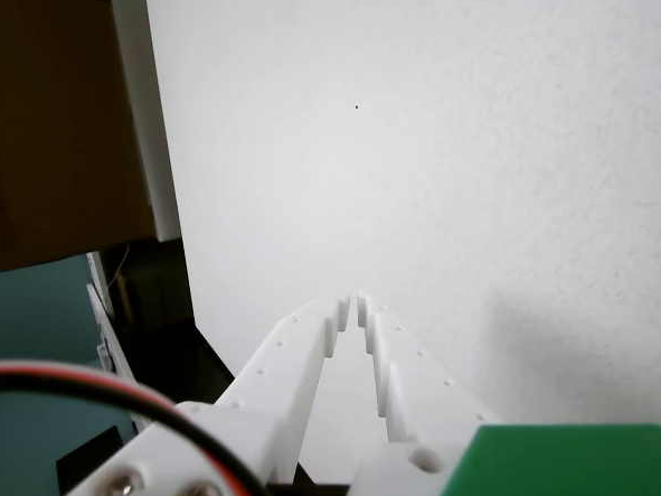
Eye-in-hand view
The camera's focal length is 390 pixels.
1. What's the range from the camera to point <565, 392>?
roughly 13.3 centimeters
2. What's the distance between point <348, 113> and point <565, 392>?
roughly 14.2 centimeters
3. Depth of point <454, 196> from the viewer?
roughly 14.7 centimeters
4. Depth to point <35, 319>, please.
roughly 214.4 centimeters
